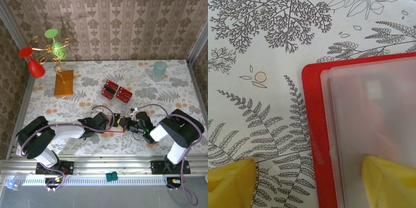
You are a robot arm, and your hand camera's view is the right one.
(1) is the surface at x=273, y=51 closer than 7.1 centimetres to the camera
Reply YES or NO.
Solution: NO.
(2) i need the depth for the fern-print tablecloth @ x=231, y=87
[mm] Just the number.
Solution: 106
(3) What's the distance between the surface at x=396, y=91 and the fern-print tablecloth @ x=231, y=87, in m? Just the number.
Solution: 0.102
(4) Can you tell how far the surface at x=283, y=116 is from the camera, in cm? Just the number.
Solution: 10.4
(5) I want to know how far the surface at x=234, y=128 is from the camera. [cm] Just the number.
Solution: 10.2
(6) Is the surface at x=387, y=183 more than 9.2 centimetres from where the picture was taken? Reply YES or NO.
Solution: NO.
